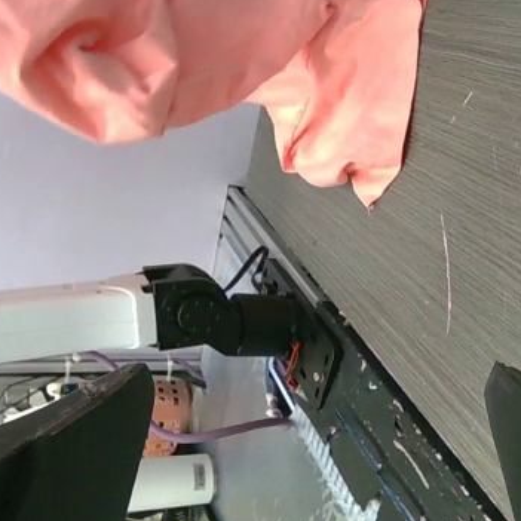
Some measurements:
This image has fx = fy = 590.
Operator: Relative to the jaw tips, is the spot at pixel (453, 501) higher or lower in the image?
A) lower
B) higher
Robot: A
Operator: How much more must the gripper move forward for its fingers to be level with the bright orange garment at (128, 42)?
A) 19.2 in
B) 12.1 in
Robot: B
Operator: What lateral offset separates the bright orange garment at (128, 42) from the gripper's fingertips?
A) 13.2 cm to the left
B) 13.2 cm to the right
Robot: A
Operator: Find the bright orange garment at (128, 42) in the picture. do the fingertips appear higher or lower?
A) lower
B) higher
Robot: A
